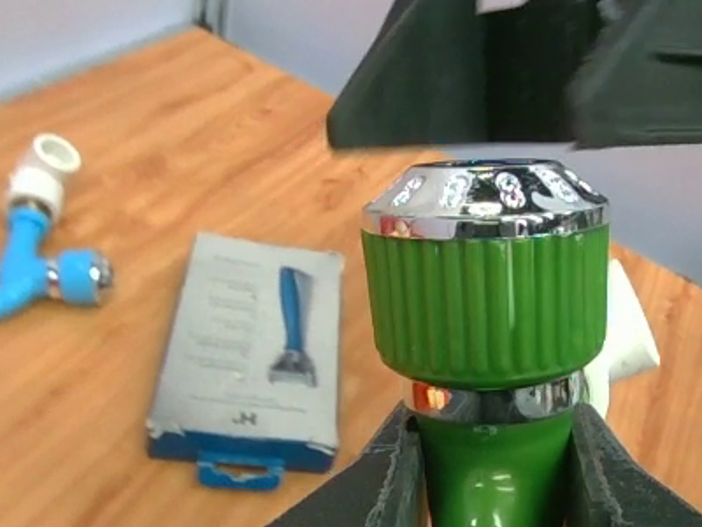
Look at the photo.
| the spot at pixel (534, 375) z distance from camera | 107 millimeters |
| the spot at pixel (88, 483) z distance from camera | 480 millimeters |
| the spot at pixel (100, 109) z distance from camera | 776 millimeters |
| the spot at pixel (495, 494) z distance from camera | 111 millimeters |
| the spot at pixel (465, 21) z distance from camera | 276 millimeters |
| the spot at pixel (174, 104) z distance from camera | 810 millimeters |
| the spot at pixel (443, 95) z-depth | 271 millimeters |
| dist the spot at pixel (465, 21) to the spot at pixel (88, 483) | 357 millimeters |
